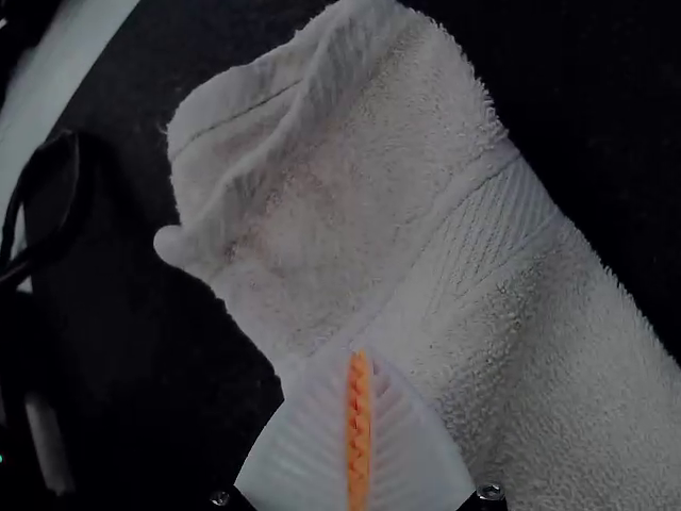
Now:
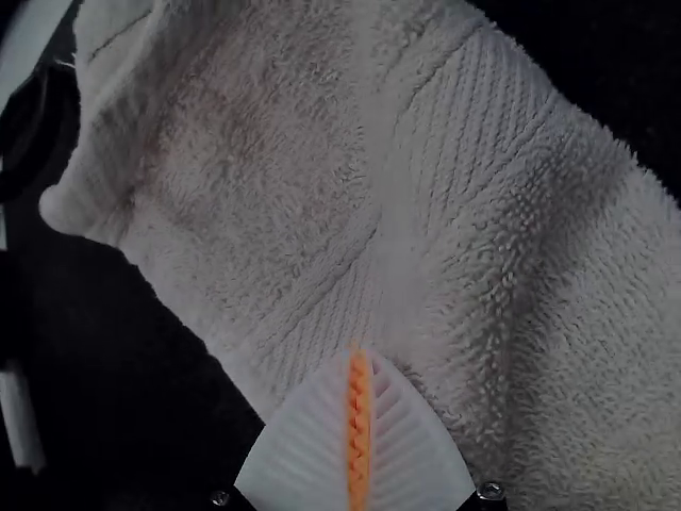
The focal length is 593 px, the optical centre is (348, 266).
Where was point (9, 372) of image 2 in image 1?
[38, 402]
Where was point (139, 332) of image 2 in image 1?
[179, 372]
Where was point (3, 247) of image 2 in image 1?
[27, 287]
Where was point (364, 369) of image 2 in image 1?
moved
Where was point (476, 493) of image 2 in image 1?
on the gripper
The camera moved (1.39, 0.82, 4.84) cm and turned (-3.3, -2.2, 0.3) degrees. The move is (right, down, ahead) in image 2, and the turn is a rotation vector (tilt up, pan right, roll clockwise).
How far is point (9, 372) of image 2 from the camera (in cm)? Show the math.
In image 1: (38, 402)
Lens distortion: too large to triangulate
Estimated depth ≈ 29.9 cm
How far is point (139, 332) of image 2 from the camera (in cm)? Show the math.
In image 1: (179, 372)
Lens distortion: too large to triangulate
Estimated depth ≈ 21.6 cm
